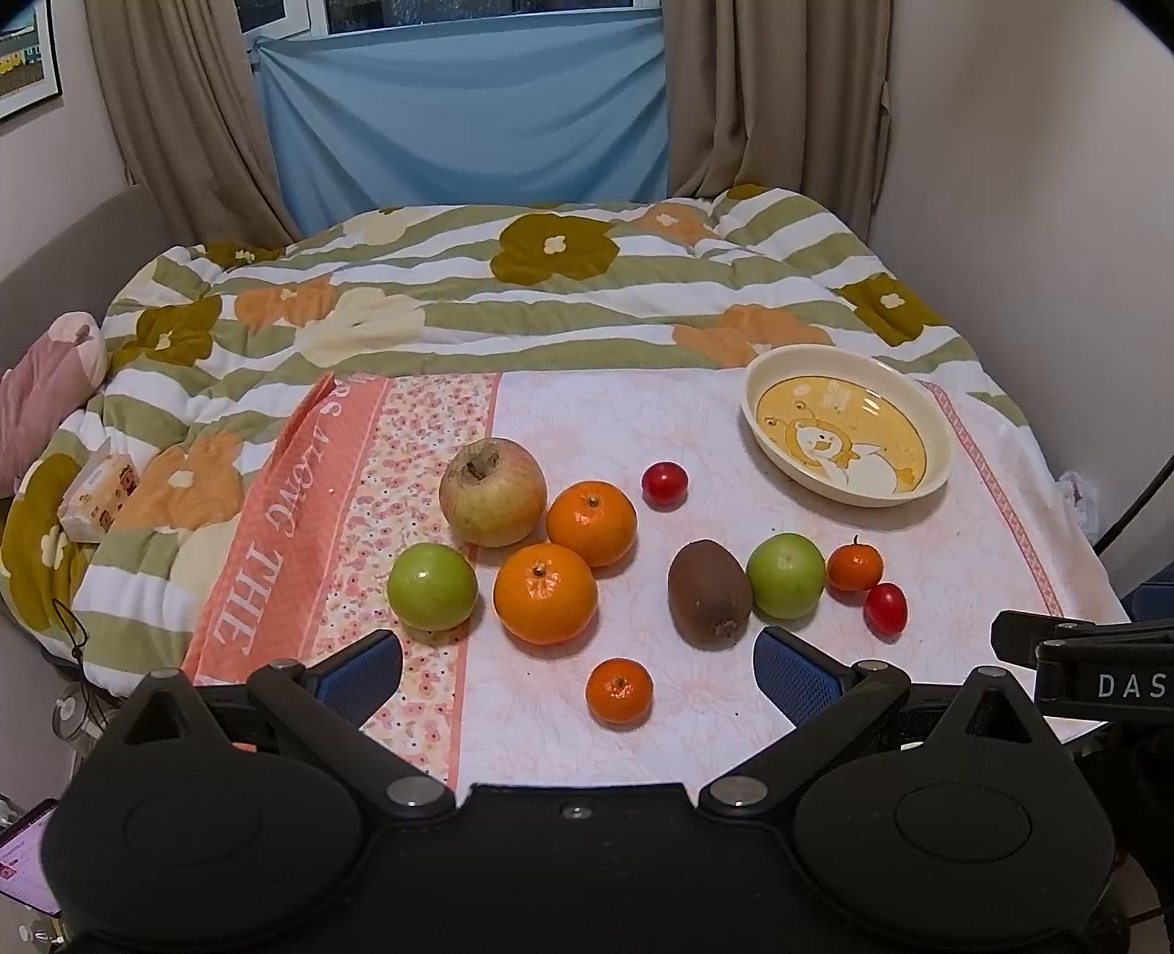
To place the small orange at (544, 591) at the cream bowl at (858, 432), which direction across the image would it travel, left or right?
A) right B) left
Answer: A)
in the image, relative to the red tomato at (886, 610), is the small orange at (544, 591) left or right?
A) left B) right
Answer: A)
So the gripper opens to 10 cm. Is the brown kiwi narrow enough for it?
A) No B) Yes
Answer: B)
Does the small orange at (544, 591) measure wider than 2.8 cm?
A) No B) Yes
Answer: B)
In camera-relative terms, what left/right, up/down and forward/back movement carries the red tomato at (886, 610) to the position of the brown kiwi at (711, 597)?
A) 12 cm left; 1 cm up; 0 cm back B) 12 cm right; 1 cm up; 0 cm back
Answer: A)
To reach the cream bowl at (858, 432) in this image, which way should the red tomato at (886, 610) go vertically?
A) down B) up
Answer: B)
